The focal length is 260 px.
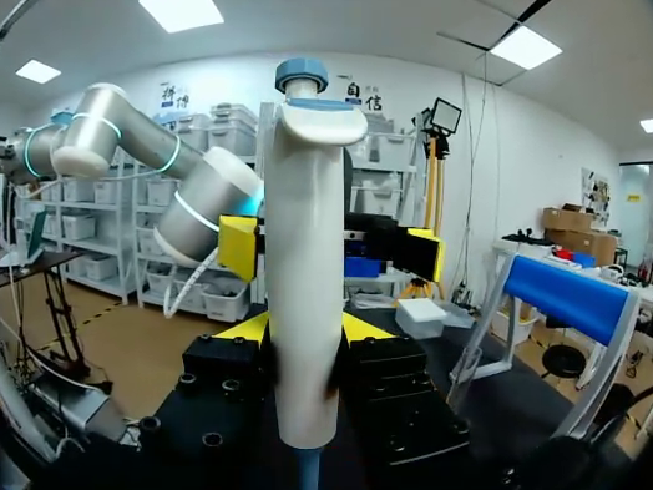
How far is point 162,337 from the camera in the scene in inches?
64.60

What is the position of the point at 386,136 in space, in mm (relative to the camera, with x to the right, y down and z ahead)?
(463, -798, 1811)

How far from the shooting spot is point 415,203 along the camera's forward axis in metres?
1.880

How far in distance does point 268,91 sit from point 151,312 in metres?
2.389

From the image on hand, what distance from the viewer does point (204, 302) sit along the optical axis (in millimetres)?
1845

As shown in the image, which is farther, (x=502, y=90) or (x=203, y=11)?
(x=502, y=90)

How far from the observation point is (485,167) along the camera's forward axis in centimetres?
241.2

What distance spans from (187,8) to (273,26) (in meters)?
0.803

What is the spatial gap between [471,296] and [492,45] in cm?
259.5

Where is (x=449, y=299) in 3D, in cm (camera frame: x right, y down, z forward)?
(134.2, 61.9, 261.8)

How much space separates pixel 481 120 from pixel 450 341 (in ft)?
8.957

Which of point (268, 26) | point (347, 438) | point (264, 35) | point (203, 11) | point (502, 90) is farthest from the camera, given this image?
point (502, 90)

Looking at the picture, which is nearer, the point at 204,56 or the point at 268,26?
the point at 268,26

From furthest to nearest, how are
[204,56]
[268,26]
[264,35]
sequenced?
[204,56], [264,35], [268,26]

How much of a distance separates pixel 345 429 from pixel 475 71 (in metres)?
3.239

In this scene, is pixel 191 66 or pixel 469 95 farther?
pixel 469 95

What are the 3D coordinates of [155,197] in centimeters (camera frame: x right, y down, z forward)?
(-146.0, -37.8, 187.7)

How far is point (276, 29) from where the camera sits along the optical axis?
5.699 feet

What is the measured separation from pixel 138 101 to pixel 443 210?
3578mm

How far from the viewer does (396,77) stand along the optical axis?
2212 millimetres

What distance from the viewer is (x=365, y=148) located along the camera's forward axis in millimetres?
1872

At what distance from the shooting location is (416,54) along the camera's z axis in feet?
6.603

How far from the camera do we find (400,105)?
7.429 feet
